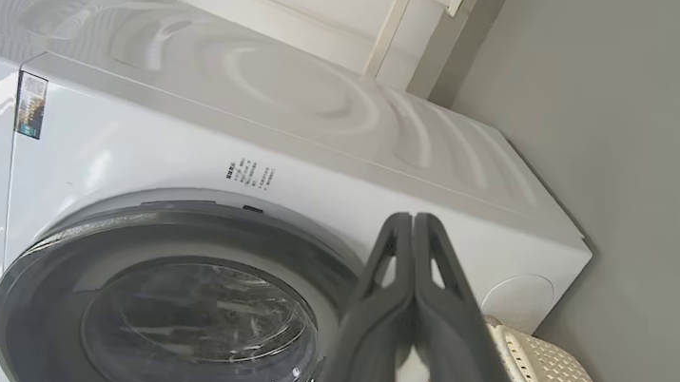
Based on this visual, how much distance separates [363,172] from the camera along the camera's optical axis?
0.500 meters

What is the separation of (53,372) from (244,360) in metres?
0.227

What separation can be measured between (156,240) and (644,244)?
1.726ft

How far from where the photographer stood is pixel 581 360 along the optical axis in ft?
1.829

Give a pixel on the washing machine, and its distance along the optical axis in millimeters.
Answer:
(267,123), 510 millimeters

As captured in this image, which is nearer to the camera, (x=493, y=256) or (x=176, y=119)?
(x=176, y=119)

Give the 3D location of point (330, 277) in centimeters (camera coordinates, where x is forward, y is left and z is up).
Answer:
(51.0, 0.8, -9.1)

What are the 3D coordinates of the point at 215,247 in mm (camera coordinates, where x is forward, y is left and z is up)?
(489, 121, -55)

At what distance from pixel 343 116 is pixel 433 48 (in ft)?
2.302

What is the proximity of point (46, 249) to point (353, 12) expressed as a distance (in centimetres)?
88.8

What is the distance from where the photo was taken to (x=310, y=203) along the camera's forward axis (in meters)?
0.503

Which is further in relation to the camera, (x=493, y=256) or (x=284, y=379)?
(x=284, y=379)

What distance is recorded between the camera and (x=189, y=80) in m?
0.528

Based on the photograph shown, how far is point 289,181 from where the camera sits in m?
0.488

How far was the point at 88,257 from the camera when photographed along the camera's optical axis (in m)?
0.497

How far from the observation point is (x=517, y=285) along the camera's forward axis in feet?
1.867

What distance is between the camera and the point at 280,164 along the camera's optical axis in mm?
477

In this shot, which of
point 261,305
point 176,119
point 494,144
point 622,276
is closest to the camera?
point 176,119
